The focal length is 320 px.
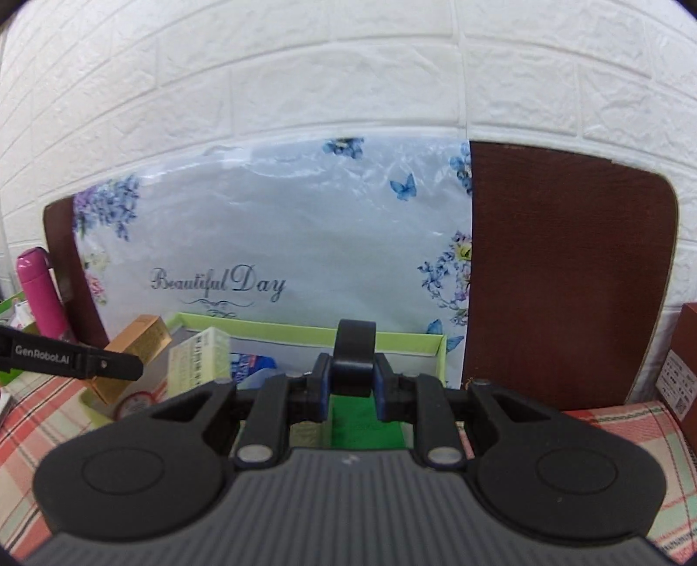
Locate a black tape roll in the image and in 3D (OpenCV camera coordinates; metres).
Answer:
[353, 352], at (0.002, 0.029, 0.128)

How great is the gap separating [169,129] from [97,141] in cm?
14.6

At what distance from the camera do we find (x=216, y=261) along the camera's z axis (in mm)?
288

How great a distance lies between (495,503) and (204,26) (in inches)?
15.13

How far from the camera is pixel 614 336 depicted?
223 millimetres

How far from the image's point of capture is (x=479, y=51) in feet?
0.632

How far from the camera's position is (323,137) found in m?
0.239

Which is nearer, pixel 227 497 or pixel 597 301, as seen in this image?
pixel 227 497

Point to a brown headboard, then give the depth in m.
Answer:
[566,269], 0.218 m

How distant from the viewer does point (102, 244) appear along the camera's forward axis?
322 millimetres

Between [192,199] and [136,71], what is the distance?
196 millimetres

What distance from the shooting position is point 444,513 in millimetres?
40

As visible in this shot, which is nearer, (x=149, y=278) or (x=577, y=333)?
(x=577, y=333)

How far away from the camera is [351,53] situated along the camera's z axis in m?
0.216

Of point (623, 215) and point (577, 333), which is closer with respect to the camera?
point (623, 215)

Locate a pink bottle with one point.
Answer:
(42,291)

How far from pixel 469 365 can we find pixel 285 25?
0.347m

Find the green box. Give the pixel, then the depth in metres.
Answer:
[405, 339], 0.264 metres

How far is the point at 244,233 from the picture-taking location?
0.271m

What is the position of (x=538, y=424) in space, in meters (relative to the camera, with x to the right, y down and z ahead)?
(0.044, 0.033, 0.061)

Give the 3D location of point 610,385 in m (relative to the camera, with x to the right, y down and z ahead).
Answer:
(0.269, 0.108, 0.239)
